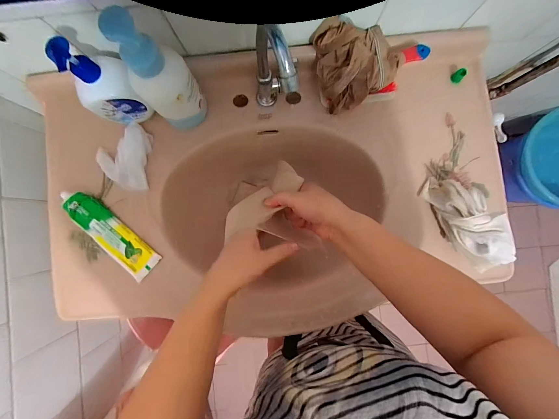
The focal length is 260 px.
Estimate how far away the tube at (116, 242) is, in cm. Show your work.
Endpoints: (63, 191), (150, 272)
Real span ≈ 20.6 cm
Span in the image = √((150 − 63)² + (272 − 191)²) = 119 px
Depth = focal length × real span ÷ span in the image = 260 × 20.6 ÷ 119 = 45.0 cm
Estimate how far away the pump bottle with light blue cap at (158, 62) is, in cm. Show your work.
Endpoints: (99, 14), (204, 119)
Real span ≈ 21.7 cm
Span in the image = √((204 − 99)² + (119 − 14)²) = 148 px
Depth = focal length × real span ÷ span in the image = 260 × 21.7 ÷ 148 = 38.1 cm
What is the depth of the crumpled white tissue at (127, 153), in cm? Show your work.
Endpoints: (130, 123), (130, 190)
Real span ≈ 11.9 cm
Span in the image = 190 − 123 = 67 px
Depth = focal length × real span ÷ span in the image = 260 × 11.9 ÷ 67 = 46.2 cm
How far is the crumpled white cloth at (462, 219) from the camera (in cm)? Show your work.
Endpoints: (431, 177), (501, 265)
Real span ≈ 17.8 cm
Span in the image = √((501 − 431)² + (265 − 177)²) = 112 px
Depth = focal length × real span ÷ span in the image = 260 × 17.8 ÷ 112 = 41.3 cm
